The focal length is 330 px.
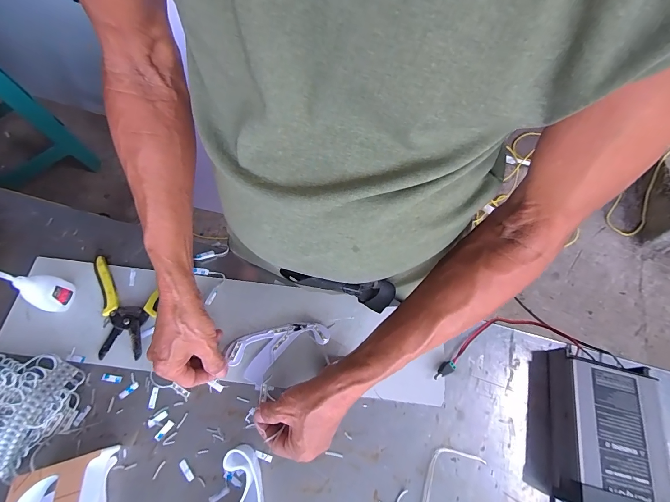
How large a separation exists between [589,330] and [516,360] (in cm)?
107.3

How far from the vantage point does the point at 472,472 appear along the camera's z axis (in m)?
0.410

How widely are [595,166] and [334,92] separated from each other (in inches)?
6.95

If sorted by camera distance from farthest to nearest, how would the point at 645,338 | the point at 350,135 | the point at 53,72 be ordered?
the point at 53,72, the point at 645,338, the point at 350,135

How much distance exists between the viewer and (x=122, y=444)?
395 millimetres

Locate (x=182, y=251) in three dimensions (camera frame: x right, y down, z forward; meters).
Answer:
(-0.170, 0.000, 0.360)

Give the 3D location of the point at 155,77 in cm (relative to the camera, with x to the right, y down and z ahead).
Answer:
(-18.1, -17.5, 32.5)

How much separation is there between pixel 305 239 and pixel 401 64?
0.156 meters

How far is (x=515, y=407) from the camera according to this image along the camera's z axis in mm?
450

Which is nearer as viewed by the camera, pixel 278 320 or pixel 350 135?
pixel 350 135

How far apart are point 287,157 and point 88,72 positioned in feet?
6.357

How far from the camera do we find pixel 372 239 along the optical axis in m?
0.280

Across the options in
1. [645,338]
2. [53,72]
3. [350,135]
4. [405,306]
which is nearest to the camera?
[350,135]

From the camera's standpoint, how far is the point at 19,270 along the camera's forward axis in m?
0.460

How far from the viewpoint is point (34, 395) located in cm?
37.9

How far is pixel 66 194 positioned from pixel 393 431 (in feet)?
5.169

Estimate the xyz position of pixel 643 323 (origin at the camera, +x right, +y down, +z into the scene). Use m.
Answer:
(1.224, 0.290, 1.329)

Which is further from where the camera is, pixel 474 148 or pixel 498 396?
pixel 498 396

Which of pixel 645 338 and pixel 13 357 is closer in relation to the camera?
pixel 13 357

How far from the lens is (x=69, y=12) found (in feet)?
4.910

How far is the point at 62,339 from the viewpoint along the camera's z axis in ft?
1.421

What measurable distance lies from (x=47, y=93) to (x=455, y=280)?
6.141 feet

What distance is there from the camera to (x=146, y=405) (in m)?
0.413
